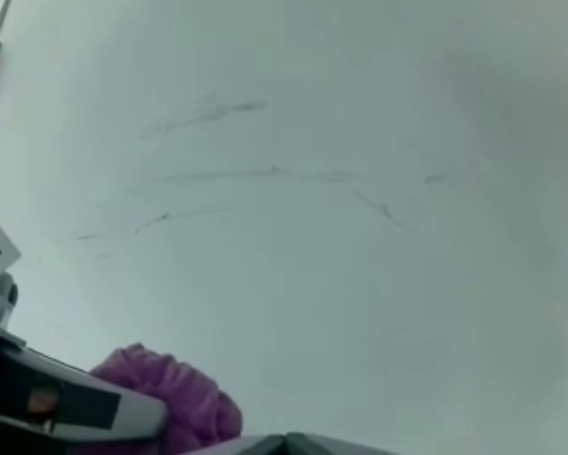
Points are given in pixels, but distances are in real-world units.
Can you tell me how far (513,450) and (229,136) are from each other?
43.0 cm

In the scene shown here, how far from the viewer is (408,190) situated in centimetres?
20.7

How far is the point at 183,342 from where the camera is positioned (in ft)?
0.756

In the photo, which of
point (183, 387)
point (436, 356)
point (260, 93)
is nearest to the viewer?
point (183, 387)

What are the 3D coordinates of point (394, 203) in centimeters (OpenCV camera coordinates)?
(8.8, -2.2, 20.8)

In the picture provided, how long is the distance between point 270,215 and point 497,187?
19.5 centimetres

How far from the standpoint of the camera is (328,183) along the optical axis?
219 millimetres

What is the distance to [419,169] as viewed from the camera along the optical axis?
20.7 centimetres

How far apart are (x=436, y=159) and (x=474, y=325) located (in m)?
0.144

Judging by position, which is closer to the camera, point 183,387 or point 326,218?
point 183,387

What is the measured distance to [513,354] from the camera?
0.579ft

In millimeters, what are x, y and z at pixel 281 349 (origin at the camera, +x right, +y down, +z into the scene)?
(-2, 106, 214)

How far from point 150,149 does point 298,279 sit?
7.52 inches

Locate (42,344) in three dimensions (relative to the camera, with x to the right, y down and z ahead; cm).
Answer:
(-34.7, 14.1, 27.1)

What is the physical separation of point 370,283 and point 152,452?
200 mm

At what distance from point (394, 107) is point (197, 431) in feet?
0.940

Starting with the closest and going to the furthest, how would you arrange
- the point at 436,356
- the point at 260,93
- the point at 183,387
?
the point at 183,387 < the point at 436,356 < the point at 260,93

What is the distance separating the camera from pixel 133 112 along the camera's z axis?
0.257 m

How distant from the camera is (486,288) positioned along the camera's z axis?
7.43 inches

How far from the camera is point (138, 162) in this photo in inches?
9.91

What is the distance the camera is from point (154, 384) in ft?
0.457

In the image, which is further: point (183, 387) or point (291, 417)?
point (291, 417)
